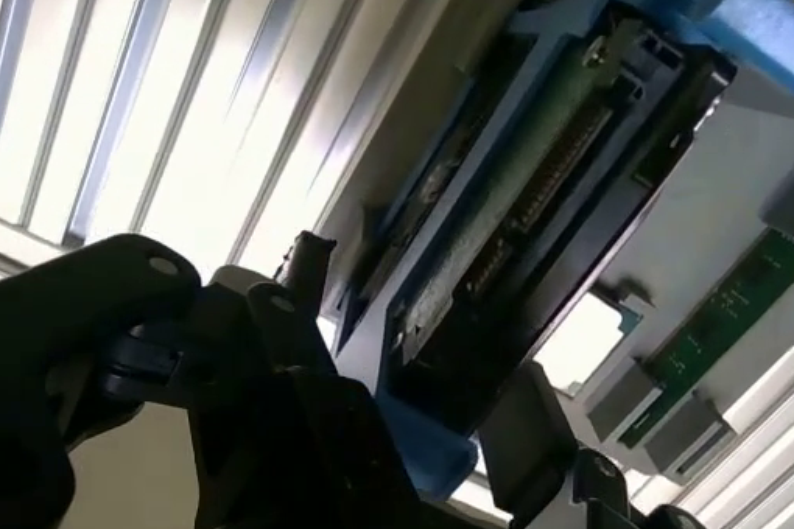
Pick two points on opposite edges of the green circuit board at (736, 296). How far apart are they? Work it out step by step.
Physical size ~ 2.1 cm
Endpoints: (721, 281), (759, 318)
Size in pixels = sqrt((759 - 721)**2 + (318 - 281)**2) = 53 px
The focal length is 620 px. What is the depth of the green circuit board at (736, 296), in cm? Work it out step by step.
Distance from the camera = focal length * physical size / size in pixels = 620 * 2.1 / 53 = 24.6 cm
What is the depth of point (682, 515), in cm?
11.6
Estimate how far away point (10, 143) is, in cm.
23.0
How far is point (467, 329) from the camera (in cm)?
10.2
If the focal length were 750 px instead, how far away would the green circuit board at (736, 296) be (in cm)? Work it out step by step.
Distance from the camera = focal length * physical size / size in pixels = 750 * 2.1 / 53 = 29.7 cm
